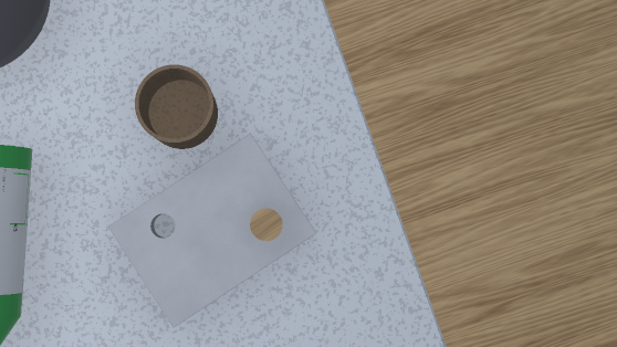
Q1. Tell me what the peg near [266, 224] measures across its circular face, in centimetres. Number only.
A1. 2

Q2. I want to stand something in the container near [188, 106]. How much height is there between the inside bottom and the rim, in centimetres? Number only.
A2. 5

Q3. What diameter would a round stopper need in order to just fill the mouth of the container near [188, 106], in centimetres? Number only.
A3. 5

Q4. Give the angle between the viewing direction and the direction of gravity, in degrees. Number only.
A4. 4

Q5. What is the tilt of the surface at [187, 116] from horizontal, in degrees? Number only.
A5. 0

